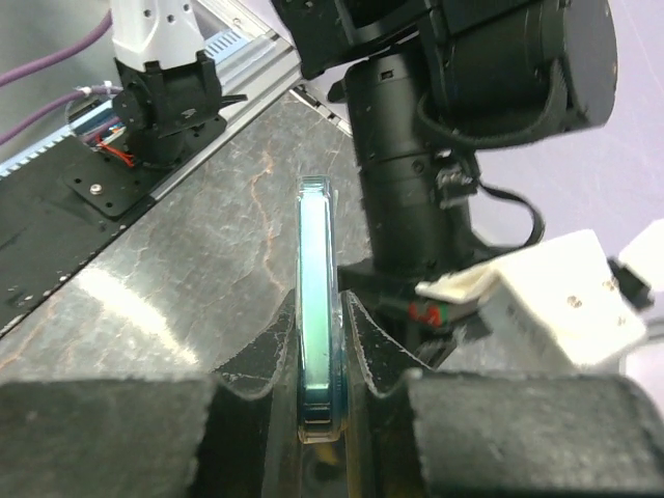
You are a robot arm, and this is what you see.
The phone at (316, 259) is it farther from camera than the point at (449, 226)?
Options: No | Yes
No
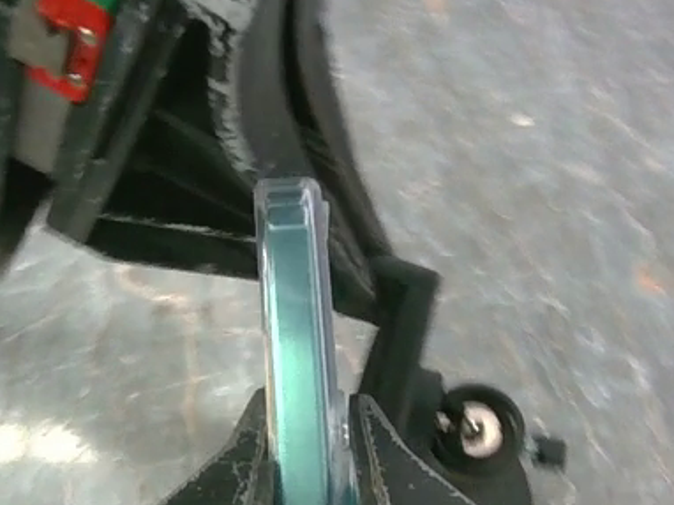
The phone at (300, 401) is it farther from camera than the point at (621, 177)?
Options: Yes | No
No
